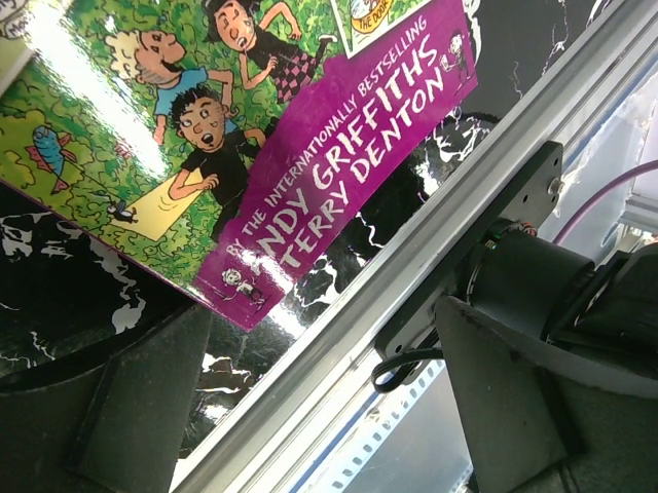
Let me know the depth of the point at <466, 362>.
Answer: 11.6 cm.
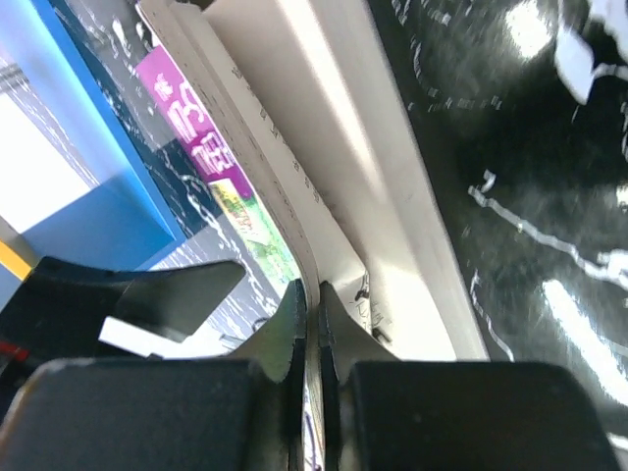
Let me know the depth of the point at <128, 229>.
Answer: 46.4 cm.
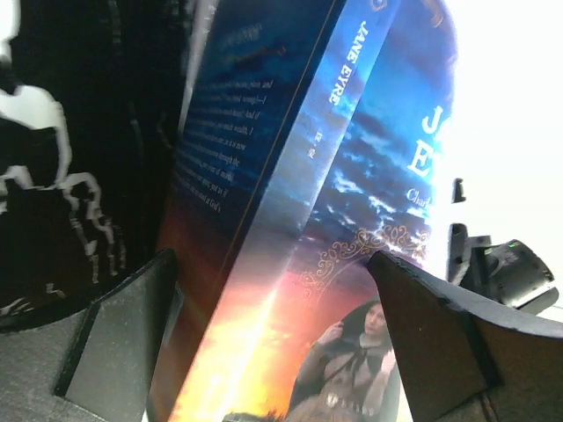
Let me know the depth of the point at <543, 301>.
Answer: 34.0 cm.
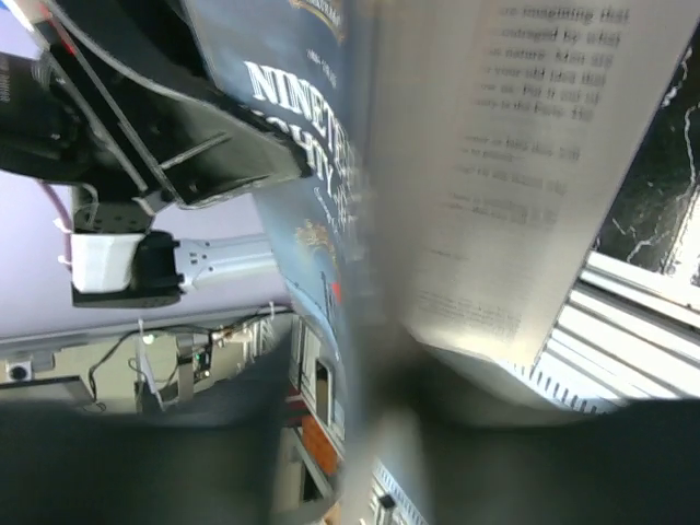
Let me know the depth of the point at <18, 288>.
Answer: 73.6 cm.
